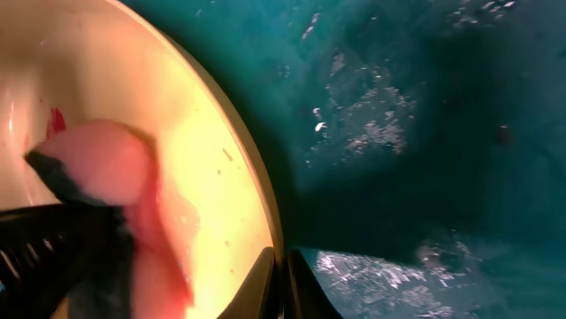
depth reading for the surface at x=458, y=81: 3 inches
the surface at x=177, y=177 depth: 5 inches
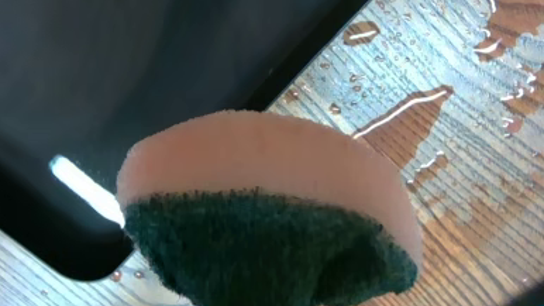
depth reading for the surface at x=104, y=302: 12 inches
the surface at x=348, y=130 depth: 10 inches
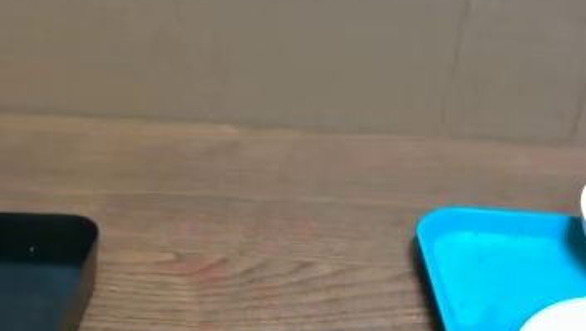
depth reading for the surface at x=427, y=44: 23 inches
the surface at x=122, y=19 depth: 23 inches
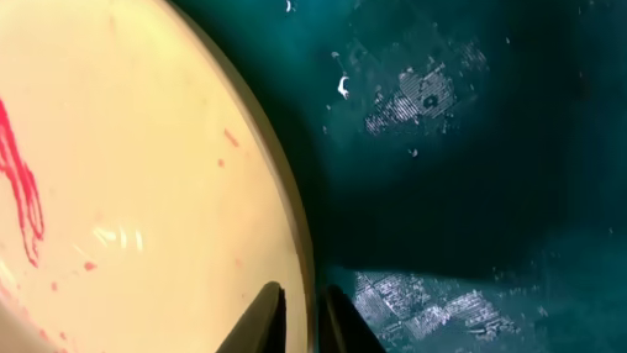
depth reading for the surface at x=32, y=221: 6 inches
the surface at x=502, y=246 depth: 4 inches
